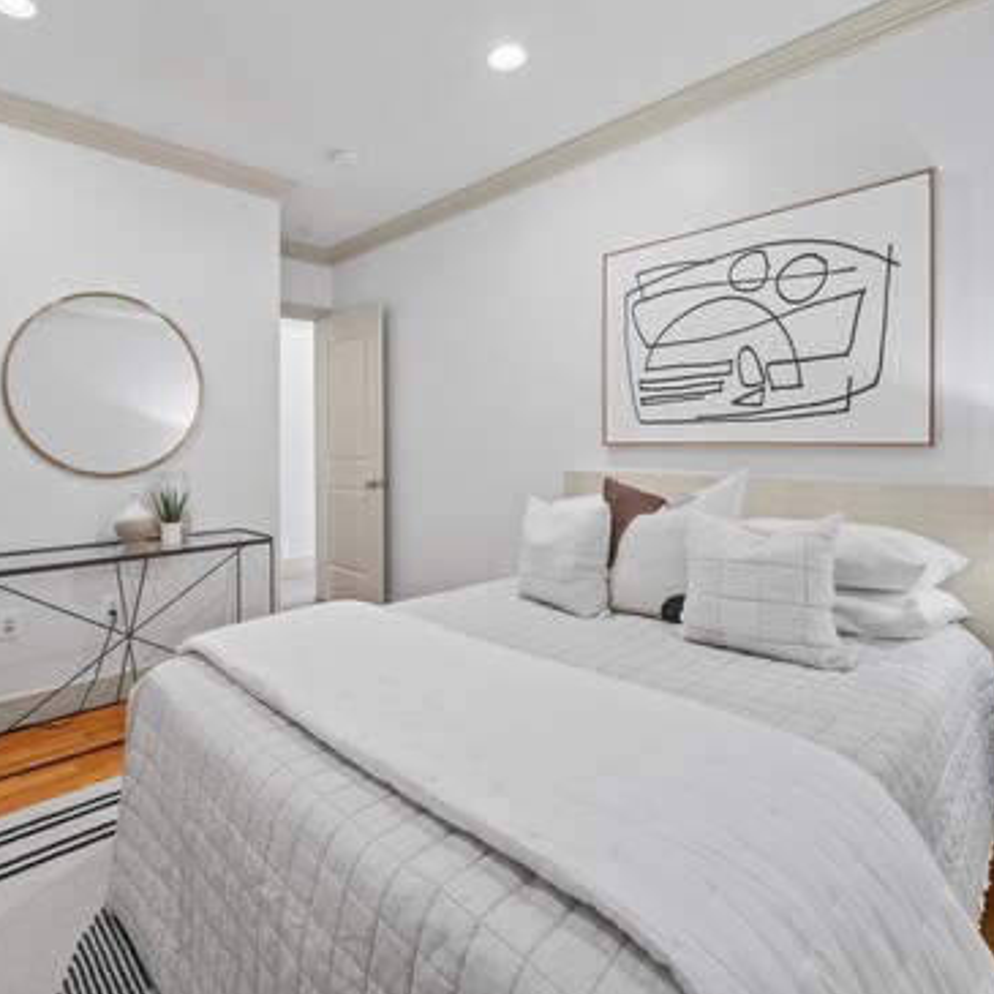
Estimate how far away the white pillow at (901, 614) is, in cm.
187.6
